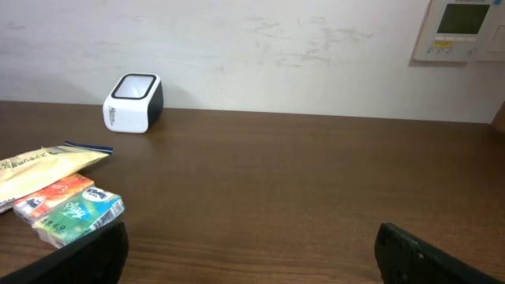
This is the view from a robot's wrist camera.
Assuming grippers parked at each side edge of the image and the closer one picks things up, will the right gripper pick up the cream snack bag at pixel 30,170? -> no
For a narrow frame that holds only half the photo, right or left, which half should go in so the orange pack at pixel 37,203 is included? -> left
